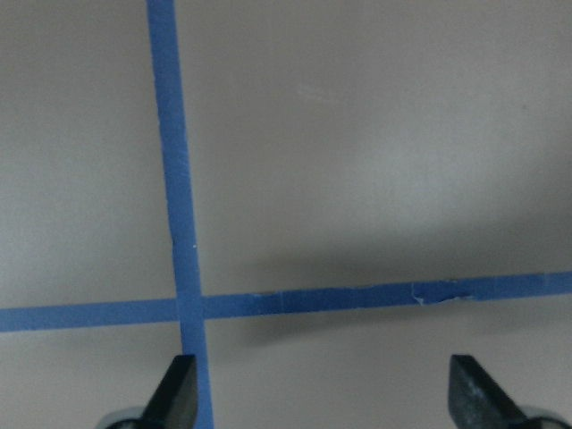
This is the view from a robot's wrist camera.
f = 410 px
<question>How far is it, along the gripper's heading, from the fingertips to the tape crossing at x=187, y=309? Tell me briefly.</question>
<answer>Still 1.3 cm.</answer>
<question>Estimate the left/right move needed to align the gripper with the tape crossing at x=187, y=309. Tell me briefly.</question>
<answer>About 5.4 cm left.</answer>
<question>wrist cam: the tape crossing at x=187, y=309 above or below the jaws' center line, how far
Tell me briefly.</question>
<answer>1.8 cm up relative to the gripper axis.</answer>
